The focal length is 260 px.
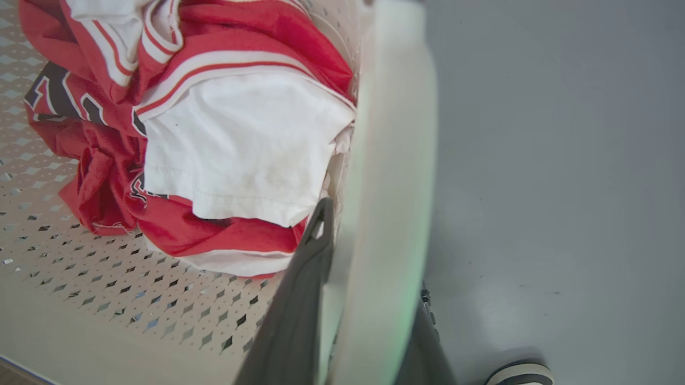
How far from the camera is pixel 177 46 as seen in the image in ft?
0.50

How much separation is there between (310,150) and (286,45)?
6.2 centimetres

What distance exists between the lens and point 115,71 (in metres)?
0.15

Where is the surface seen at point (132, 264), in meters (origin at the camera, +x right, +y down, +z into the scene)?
(-0.160, 0.059, 0.199)

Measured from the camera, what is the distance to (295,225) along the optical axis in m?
0.17

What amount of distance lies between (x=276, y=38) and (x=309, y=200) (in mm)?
103

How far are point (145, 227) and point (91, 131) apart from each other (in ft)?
0.27

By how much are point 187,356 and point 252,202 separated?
0.329 ft

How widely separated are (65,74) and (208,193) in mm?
126

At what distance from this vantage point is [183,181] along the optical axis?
17.3 centimetres

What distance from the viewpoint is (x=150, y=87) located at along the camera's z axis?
0.522ft

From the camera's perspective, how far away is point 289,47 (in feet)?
0.50

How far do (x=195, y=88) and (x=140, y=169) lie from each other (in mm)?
83

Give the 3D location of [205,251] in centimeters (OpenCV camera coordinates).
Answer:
(-9.3, 4.3, 18.2)

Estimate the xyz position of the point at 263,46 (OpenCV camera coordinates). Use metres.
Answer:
(-0.044, -0.081, 0.148)

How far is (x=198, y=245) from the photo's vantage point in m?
0.18

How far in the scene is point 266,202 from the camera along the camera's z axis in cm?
16.9

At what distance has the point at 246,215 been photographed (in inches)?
6.81
